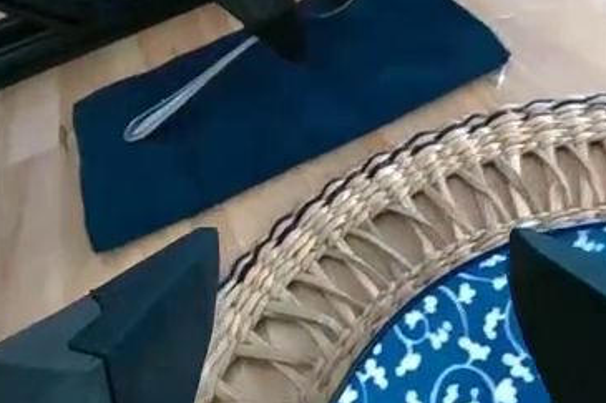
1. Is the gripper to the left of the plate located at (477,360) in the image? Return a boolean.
True
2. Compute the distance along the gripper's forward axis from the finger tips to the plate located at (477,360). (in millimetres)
48 millimetres
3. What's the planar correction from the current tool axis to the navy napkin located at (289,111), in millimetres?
30 millimetres left, 23 millimetres down
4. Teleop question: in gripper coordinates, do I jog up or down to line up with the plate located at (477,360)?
Down
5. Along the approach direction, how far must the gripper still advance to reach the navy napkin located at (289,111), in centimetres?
19 centimetres
